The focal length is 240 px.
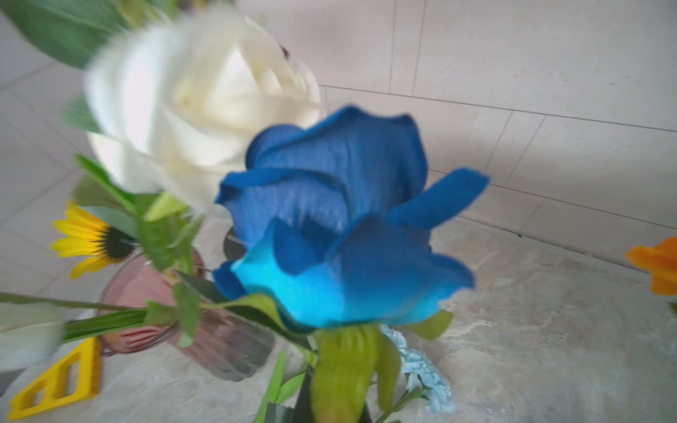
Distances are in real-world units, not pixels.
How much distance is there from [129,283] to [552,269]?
1.919 feet

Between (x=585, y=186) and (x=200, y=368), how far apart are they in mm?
639

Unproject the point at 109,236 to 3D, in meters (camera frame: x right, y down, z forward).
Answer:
(-0.192, 0.013, 0.206)

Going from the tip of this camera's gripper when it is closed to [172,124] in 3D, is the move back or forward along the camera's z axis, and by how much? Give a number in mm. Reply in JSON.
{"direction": "back", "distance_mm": 30}

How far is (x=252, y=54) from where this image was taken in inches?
2.89

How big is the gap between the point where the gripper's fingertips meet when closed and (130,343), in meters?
0.21

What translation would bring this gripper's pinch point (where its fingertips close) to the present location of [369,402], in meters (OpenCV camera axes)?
(0.052, 0.177, 0.223)

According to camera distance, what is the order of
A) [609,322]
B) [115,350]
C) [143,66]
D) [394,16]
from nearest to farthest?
[143,66], [115,350], [394,16], [609,322]

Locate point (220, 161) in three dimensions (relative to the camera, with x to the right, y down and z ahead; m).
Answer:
(-0.035, -0.017, 0.075)

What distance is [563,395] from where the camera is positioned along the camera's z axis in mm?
300

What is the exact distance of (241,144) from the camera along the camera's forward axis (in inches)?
2.92

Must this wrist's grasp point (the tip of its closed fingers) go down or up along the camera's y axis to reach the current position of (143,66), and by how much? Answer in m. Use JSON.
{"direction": "up", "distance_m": 0.088}

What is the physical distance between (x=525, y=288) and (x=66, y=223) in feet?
1.87

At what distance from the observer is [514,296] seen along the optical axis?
14.73 inches

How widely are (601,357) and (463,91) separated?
383 millimetres

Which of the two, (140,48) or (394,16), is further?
(394,16)

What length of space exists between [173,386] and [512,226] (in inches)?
25.17

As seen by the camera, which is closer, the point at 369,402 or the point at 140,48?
the point at 140,48

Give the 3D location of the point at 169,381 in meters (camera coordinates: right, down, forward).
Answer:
(-0.259, 0.241, 0.381)

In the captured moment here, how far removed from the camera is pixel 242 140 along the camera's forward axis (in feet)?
0.24

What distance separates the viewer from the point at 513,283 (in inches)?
15.18

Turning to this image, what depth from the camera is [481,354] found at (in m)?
0.34

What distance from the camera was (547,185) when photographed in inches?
14.36

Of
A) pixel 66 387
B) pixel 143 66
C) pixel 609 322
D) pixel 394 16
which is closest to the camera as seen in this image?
pixel 143 66

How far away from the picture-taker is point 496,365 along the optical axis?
12.86 inches

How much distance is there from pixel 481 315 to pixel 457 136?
265mm

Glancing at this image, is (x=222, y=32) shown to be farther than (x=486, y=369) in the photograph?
No
